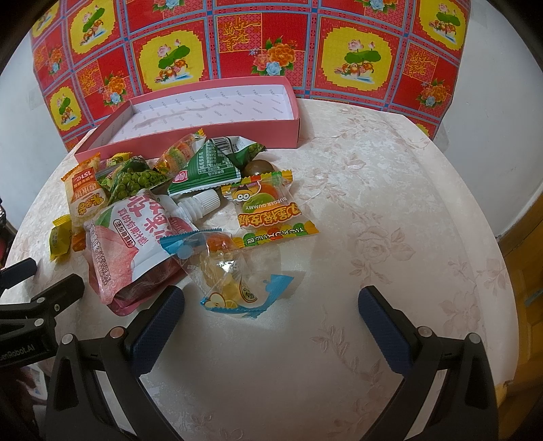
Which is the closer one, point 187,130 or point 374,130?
point 187,130

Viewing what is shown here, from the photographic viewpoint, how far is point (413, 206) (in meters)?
0.152

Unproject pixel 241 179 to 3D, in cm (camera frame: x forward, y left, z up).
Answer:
(13.9, 2.1, 3.3)

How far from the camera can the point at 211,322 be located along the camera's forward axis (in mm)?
101

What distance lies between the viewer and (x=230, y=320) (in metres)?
0.103

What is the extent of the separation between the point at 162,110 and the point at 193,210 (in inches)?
10.16

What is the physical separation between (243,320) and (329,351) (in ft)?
0.161

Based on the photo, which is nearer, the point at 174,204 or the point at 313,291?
the point at 313,291

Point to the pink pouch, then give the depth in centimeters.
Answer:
(132, 237), 9.9 centimeters

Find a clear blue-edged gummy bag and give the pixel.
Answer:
(227,271)

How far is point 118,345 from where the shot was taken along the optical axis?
0.052m

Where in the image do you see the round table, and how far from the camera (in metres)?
[390, 221], 0.143 metres

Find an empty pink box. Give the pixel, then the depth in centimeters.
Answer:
[295, 131], 17.7 centimeters

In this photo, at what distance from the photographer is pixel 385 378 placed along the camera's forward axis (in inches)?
3.15

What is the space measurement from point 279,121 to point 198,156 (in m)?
0.081

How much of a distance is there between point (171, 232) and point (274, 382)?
0.315 ft

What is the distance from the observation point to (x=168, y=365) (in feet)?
0.277

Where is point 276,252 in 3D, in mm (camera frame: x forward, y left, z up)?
(128, -2, -16)

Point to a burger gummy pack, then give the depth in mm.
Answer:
(268,207), 119 mm

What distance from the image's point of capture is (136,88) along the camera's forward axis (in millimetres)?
248

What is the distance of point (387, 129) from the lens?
0.228m

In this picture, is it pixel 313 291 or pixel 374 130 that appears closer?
pixel 313 291
